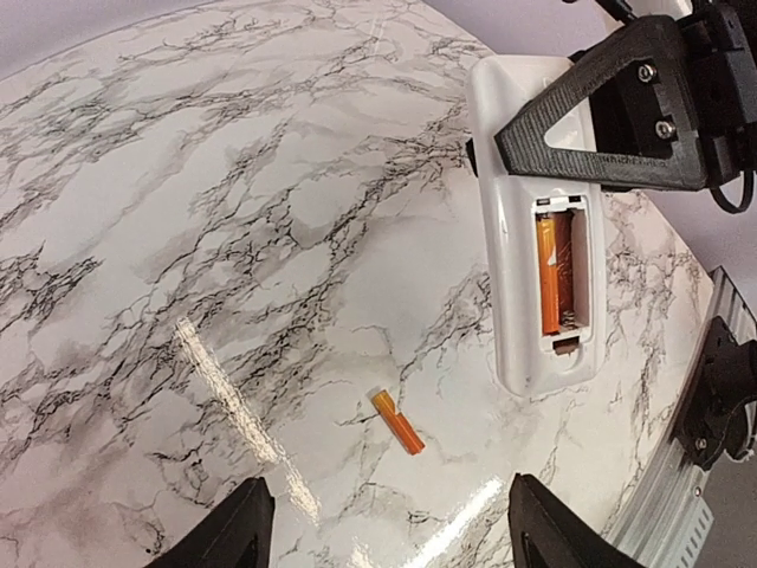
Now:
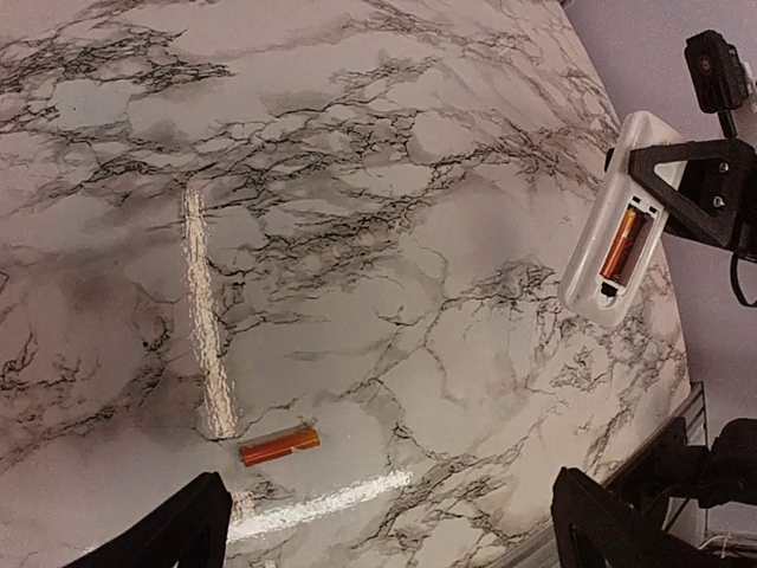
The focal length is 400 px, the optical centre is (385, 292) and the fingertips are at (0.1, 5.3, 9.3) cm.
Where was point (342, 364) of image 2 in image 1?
[327, 487]
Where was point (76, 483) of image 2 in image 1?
out of view
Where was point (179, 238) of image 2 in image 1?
[127, 446]
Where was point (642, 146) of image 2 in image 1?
[510, 116]
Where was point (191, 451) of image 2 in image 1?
out of view
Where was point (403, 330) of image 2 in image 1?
[372, 423]
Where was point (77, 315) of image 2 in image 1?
[83, 550]
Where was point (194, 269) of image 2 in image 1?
[153, 468]
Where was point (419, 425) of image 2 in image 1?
[432, 502]
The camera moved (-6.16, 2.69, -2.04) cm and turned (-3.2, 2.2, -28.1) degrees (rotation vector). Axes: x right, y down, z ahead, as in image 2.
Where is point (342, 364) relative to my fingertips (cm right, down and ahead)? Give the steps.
In image 1: (327, 487)
Lens distortion: too large to triangulate
Depth by eye ≈ 23.1 cm
Right of the camera = (x − centre x) × depth / focal length = (342 − 385) × 23.1 / 400 = -2.5 cm
Down from the camera = (y − centre y) × depth / focal length = (364 − 292) × 23.1 / 400 = 4.2 cm
Offset = (right, down, depth) − fingertips = (-2.5, 4.2, 23.1) − (0.1, 5.3, 9.3) = (-2.6, -1.1, 13.8) cm
If I closed now, would that point be between the fingertips? no
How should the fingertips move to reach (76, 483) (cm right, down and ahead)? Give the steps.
In image 1: out of view, so can't triangulate
Depth by eye ≈ 14.6 cm
Right of the camera ≈ -15.9 cm
Down from the camera ≈ 9.8 cm
Offset = (right, down, depth) − fingertips = (-15.9, 9.8, 14.6) − (0.1, 5.3, 9.3) = (-16.0, 4.5, 5.3) cm
If I closed now, would that point be between the fingertips? no
